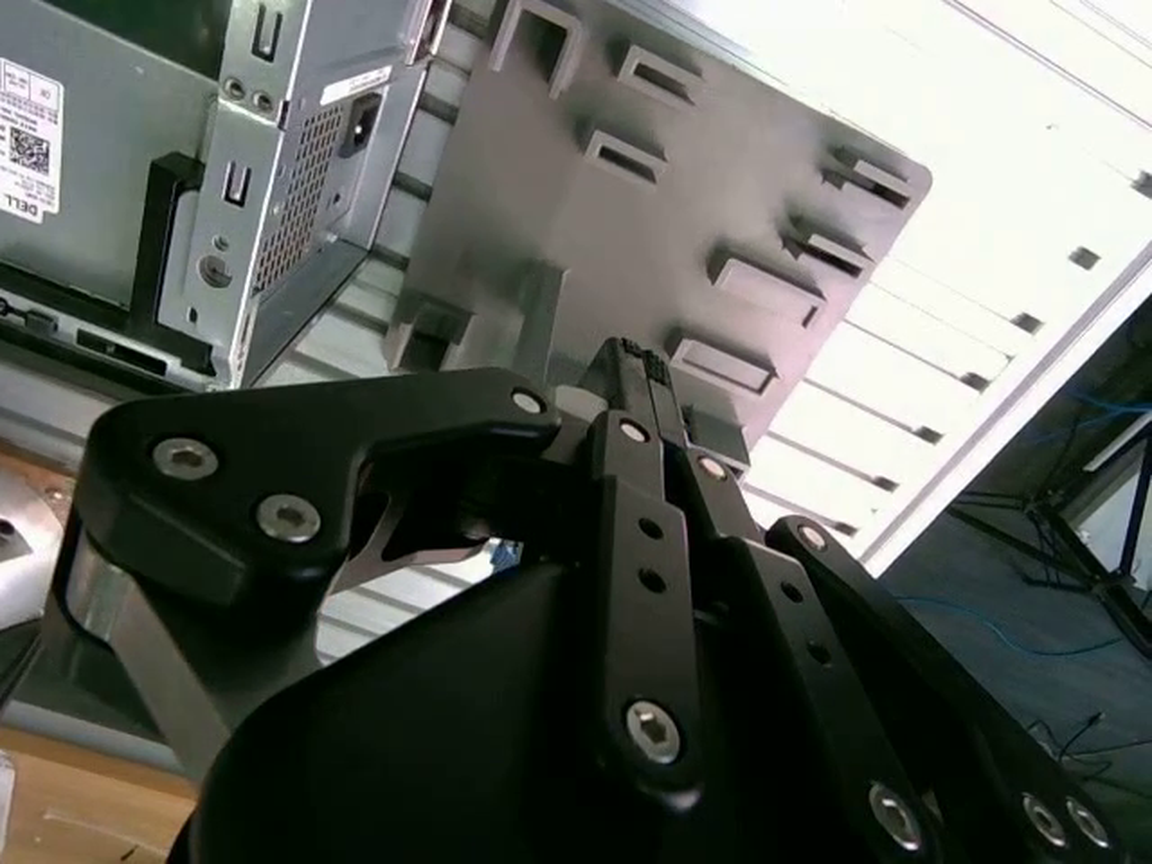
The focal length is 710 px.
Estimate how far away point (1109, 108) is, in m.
0.319
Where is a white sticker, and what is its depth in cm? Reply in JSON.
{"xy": [29, 98], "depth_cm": 18.6}
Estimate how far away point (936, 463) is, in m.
0.425
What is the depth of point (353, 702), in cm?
6.2
